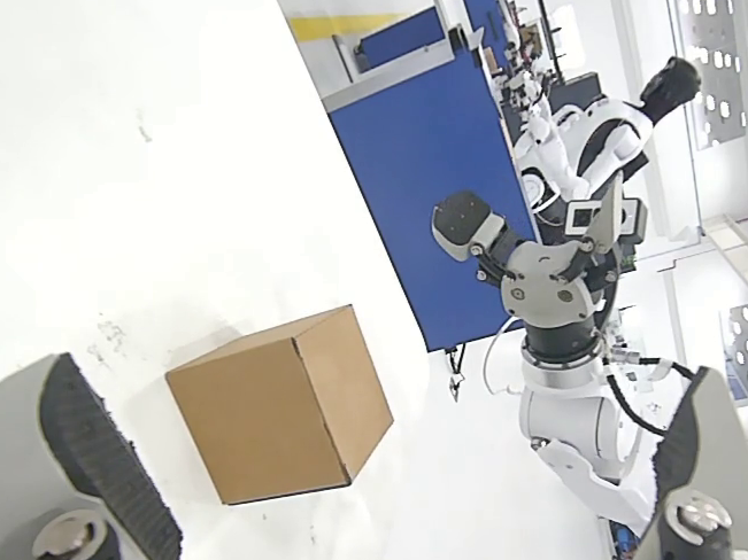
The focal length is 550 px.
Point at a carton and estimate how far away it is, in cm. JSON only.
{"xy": [280, 417], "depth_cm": 28.3}
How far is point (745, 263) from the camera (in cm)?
671.2
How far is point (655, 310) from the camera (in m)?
6.99
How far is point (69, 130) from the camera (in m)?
0.27
